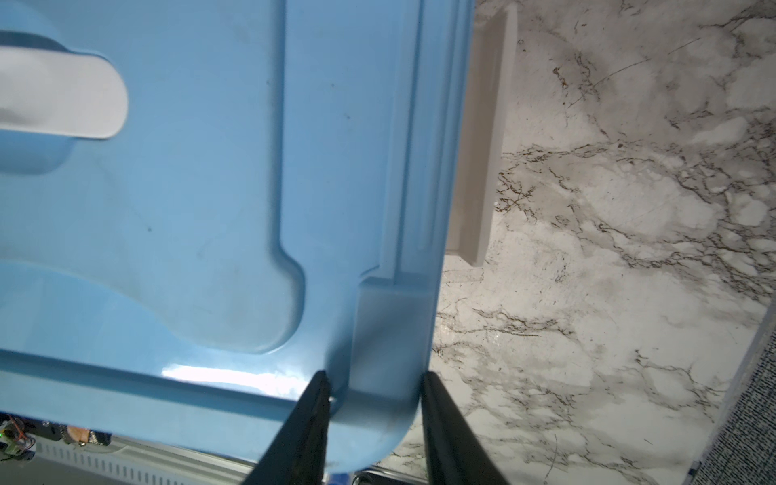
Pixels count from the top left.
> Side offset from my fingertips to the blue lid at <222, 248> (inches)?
2.1 inches to the left
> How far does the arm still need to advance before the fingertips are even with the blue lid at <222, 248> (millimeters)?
22 millimeters
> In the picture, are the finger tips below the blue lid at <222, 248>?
yes
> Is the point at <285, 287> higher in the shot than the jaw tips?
yes
